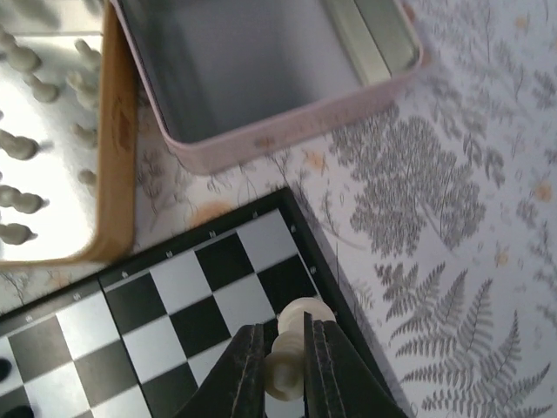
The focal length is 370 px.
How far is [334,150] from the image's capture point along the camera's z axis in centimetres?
29.0

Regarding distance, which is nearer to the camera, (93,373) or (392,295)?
(93,373)

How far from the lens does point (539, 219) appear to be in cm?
28.8

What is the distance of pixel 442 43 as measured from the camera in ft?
1.032

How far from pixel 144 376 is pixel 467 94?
1.055 ft

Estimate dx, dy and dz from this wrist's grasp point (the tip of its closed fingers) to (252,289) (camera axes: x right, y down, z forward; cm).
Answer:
(-2.0, 1.9, 15.4)

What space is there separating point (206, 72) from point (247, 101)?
0.134ft

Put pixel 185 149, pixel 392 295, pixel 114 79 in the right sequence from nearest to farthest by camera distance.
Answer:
pixel 185 149 → pixel 114 79 → pixel 392 295

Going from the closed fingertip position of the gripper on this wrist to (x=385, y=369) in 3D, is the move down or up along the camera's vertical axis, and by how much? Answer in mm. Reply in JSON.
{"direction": "down", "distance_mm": 78}

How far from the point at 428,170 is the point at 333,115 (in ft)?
0.299

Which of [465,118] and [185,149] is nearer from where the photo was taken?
[185,149]

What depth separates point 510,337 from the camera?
268 mm

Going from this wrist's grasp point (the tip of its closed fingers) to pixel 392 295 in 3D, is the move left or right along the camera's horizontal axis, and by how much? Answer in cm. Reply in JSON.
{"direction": "right", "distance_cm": 8.0}

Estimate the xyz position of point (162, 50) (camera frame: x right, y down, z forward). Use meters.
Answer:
(-0.093, -0.127, 0.301)

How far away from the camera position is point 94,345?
0.237m

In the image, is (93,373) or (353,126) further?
(353,126)

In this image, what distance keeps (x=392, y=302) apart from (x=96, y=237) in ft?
0.662

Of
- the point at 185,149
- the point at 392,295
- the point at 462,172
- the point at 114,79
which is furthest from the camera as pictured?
the point at 462,172

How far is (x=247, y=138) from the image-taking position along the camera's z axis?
23.9 centimetres

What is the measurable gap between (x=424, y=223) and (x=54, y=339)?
0.268 meters

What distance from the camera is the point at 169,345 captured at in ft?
0.786

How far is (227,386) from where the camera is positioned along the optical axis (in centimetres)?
6.1

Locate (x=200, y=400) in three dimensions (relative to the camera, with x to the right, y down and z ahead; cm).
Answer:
(-1.2, 2.9, 5.7)

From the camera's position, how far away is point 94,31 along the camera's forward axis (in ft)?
0.936

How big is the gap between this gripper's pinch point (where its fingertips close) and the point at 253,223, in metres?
0.167

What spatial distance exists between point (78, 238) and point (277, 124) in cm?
15.9

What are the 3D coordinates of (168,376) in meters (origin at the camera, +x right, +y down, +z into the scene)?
(-0.070, 0.106, 0.236)
